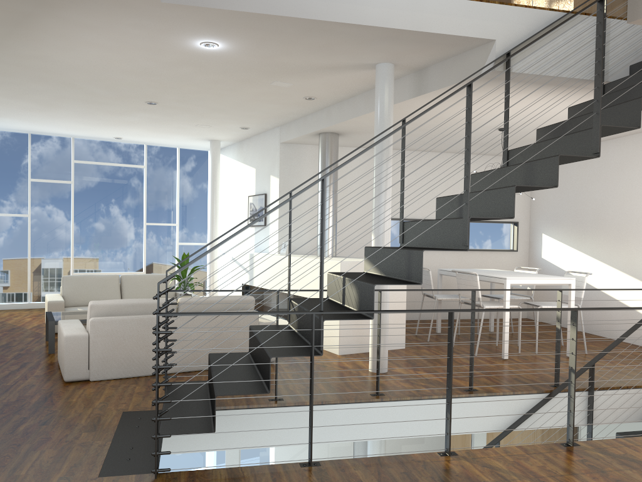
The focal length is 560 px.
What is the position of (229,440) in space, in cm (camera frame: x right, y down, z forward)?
(-56, 114, 343)

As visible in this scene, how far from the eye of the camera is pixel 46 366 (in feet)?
14.3

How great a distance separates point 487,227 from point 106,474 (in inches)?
245

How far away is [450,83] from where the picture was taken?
4138 millimetres

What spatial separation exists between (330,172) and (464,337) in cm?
399

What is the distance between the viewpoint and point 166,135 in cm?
759

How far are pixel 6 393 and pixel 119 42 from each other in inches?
98.5

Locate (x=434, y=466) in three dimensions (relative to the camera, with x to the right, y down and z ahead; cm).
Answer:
(53, 98, 257)

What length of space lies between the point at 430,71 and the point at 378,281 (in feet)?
7.37

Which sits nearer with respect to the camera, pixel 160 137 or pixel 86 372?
pixel 86 372

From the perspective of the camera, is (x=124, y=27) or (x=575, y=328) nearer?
(x=575, y=328)

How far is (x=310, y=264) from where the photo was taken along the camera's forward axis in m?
5.46

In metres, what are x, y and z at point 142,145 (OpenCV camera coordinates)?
(-2.70, -1.66, 8.38)

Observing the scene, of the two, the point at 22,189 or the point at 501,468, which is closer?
the point at 501,468

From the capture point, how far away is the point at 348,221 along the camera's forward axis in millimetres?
7030

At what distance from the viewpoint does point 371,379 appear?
4152mm

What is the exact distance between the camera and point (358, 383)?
402 cm

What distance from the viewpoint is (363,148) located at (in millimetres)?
7042

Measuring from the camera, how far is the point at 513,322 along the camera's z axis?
7.25 m

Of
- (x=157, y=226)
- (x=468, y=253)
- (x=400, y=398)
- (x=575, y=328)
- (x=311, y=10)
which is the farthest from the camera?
(x=157, y=226)

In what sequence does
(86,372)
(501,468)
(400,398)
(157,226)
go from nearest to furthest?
(501,468) < (400,398) < (86,372) < (157,226)

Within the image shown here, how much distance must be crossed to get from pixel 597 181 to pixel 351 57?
12.2ft

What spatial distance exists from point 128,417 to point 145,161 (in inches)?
233
